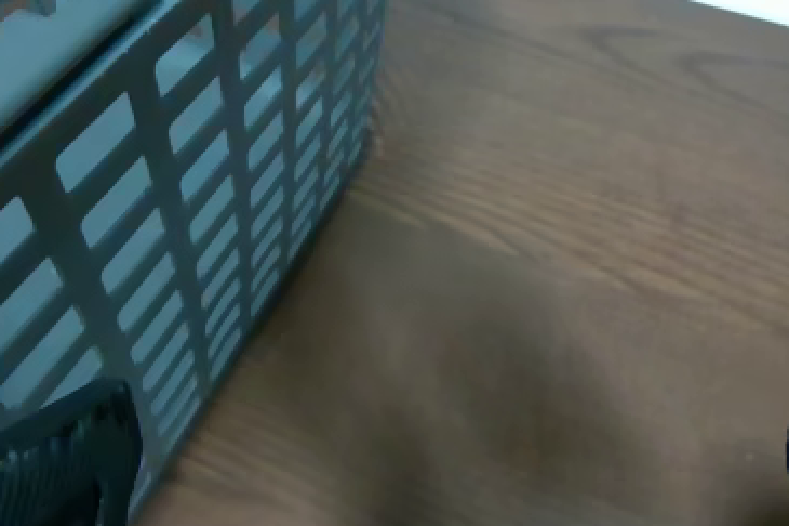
1. fingertips to the basket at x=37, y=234, forward component along the gripper's axis only in cm? Leave out the unit.
5.8
2. Lateral offset, tool tip to the basket in cm? Leave out the unit. Use signs: + is right.
-9.1
